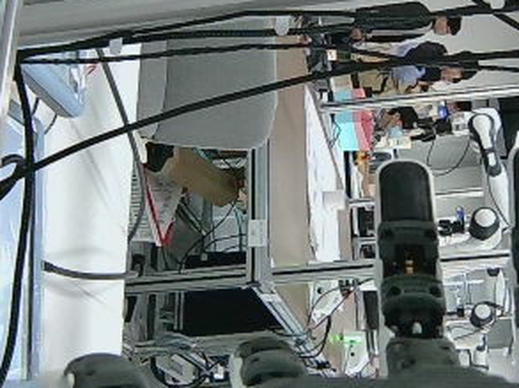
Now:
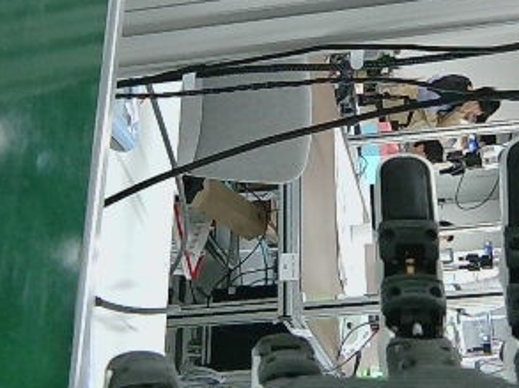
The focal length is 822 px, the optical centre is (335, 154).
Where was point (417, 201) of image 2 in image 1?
moved
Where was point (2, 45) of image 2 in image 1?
out of view
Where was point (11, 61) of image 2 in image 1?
out of view
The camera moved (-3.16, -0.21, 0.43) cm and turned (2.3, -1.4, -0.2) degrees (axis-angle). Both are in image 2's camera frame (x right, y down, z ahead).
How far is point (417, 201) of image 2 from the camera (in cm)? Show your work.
Match in image 1: it moved, so can't triangulate
Estimated depth ≈ 25.1 cm
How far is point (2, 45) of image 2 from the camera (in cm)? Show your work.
Match in image 1: out of view, so can't triangulate
Estimated depth ≈ 23.6 cm
